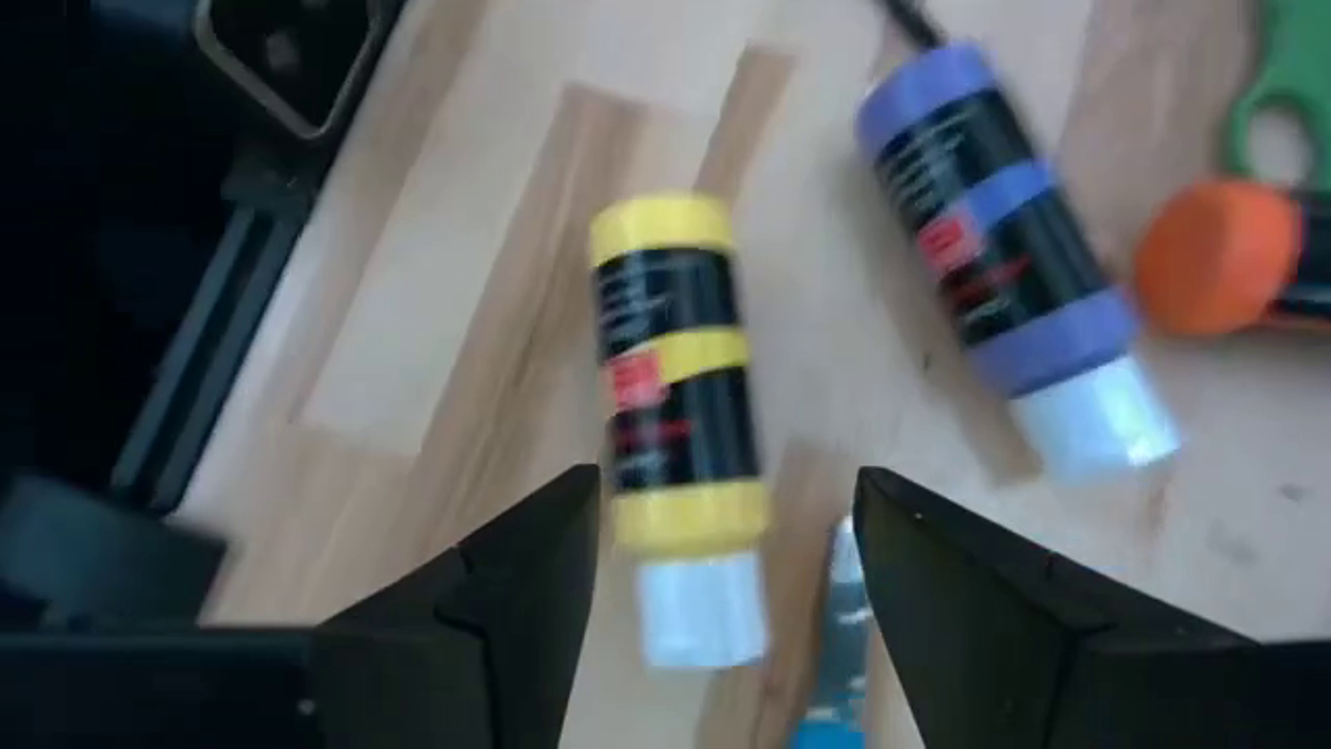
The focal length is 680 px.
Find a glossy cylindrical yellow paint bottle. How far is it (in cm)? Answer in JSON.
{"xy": [687, 477], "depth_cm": 13.7}
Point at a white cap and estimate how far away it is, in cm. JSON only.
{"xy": [699, 593], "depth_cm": 13.9}
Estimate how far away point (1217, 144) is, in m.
0.174
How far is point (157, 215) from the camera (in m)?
0.185
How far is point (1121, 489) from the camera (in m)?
0.161
